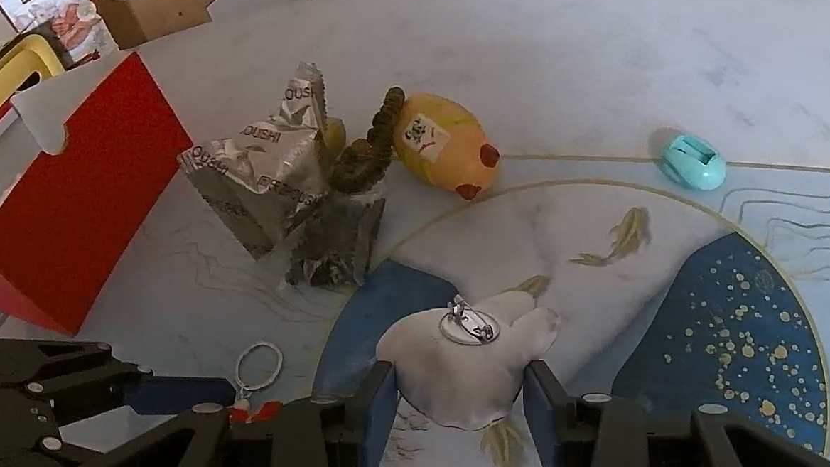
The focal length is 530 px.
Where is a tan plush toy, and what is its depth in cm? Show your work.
Position in the image: (443, 143)
Endpoints: (430, 183), (464, 108)
Span in pixels = sqrt((464 - 430)^2 + (183 - 108)^2) = 82 px
True span ≈ 4.7 cm
Distance = focal length * true span / span in pixels = 530 * 4.7 / 82 = 30.4 cm
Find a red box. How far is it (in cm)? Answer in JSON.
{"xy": [40, 256], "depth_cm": 28.3}
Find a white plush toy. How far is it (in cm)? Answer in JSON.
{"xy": [466, 387], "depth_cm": 13.0}
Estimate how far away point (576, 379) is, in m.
0.226
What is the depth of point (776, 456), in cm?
6.9
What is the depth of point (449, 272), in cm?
27.9
